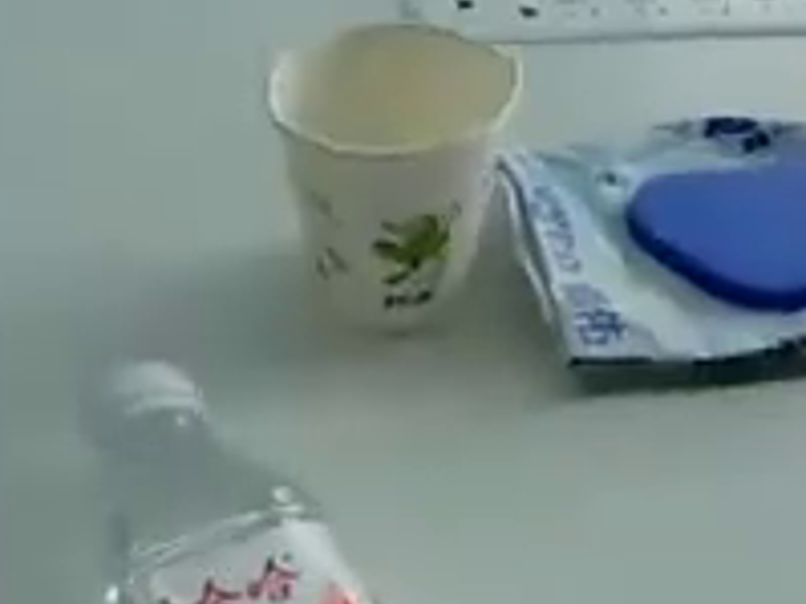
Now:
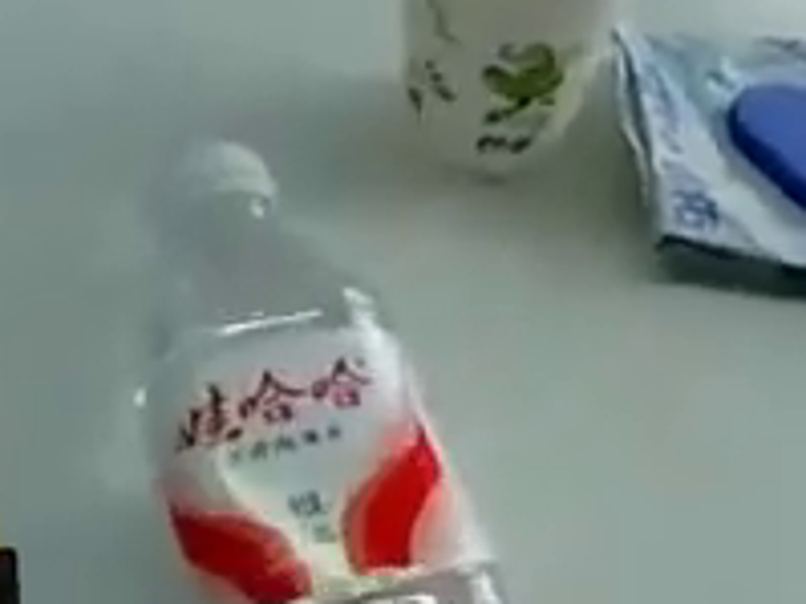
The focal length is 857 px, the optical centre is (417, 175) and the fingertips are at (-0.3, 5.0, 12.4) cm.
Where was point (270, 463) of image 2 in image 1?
out of view
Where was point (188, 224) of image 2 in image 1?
[123, 438]
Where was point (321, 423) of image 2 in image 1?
out of view
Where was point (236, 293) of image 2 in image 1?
[175, 506]
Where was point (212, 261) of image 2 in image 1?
[149, 474]
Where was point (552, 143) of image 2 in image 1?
[453, 289]
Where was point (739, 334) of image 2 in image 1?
[658, 431]
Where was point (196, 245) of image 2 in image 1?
[133, 458]
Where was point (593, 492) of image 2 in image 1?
out of view
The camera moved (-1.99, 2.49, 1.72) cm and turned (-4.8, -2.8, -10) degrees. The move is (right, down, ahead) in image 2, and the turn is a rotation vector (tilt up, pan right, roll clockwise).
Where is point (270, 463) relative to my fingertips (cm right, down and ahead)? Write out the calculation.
In image 1: out of view, so can't triangulate
Depth by eye ≈ 12.9 cm
Right of the camera ≈ -2.3 cm
Down from the camera ≈ 4.5 cm
From the fingertips = (right, down, depth) − fingertips = (-2.3, 4.5, 12.9) − (-0.3, 5.0, 12.4) = (-2.0, -0.5, 0.5) cm
Between the fingers? maybe
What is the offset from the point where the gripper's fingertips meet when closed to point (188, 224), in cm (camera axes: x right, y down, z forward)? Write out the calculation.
In image 1: (123, 438)
Lens distortion: too large to triangulate
Depth by eye ≈ 18.3 cm
Right of the camera = (x − centre x) × depth ÷ focal length = (188 − 417) × 18.3 ÷ 857 = -4.9 cm
Down from the camera = (y − centre y) × depth ÷ focal length = (224 − 175) × 18.3 ÷ 857 = 1.0 cm
From the fingertips = (right, down, depth) − fingertips = (-4.9, 1.0, 18.3) − (-0.3, 5.0, 12.4) = (-4.6, -4.0, 5.9) cm
Between the fingers? no
